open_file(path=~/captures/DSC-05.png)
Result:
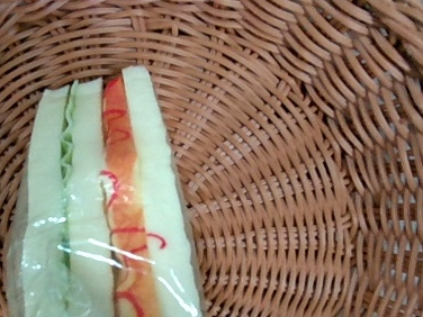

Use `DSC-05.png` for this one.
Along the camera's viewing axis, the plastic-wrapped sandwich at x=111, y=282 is 13 cm out.
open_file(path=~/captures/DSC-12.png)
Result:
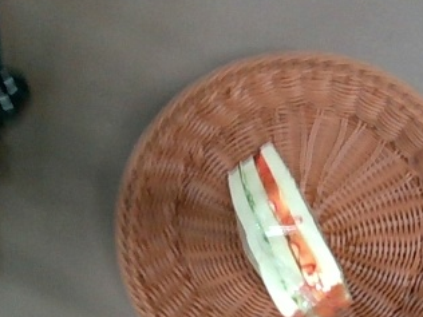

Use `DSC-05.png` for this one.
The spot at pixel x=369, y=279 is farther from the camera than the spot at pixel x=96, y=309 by 9 cm.
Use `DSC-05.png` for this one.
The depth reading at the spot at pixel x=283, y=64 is 20 cm.
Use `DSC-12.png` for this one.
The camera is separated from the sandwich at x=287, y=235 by 37 cm.
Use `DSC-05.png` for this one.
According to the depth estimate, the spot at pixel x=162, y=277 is 13 cm from the camera.
